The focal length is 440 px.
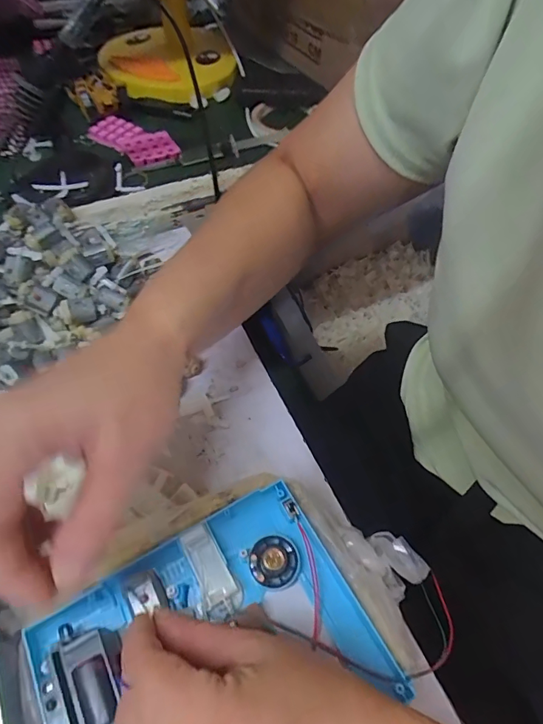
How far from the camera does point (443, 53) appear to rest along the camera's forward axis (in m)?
0.220

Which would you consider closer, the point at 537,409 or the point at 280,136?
the point at 537,409

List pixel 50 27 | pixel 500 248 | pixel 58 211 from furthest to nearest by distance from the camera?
pixel 50 27 → pixel 58 211 → pixel 500 248

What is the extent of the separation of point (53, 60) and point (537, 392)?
0.660m

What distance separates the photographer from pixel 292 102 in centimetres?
58.0

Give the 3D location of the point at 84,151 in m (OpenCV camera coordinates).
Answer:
(-0.215, -0.241, 0.505)

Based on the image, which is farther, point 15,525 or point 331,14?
point 331,14

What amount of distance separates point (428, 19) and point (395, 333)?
0.363 m

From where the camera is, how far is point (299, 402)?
0.997m

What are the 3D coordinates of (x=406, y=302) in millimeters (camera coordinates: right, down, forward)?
(331, -146, 1084)

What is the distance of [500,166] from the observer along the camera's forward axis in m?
0.221

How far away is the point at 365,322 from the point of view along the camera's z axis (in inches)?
41.53

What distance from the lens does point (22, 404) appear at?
0.173 meters

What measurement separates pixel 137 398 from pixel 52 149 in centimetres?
47.3

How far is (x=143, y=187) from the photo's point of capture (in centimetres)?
49.2

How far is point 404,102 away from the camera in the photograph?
0.822 feet

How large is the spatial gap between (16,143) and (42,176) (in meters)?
0.084

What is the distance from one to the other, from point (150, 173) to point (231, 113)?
182 mm

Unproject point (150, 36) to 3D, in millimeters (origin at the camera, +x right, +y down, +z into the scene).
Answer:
(-190, -512, 693)

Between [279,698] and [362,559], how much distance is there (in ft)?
0.389

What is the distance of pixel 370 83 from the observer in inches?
10.65

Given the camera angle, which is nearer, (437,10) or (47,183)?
(437,10)

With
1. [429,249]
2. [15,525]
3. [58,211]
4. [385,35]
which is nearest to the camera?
[15,525]
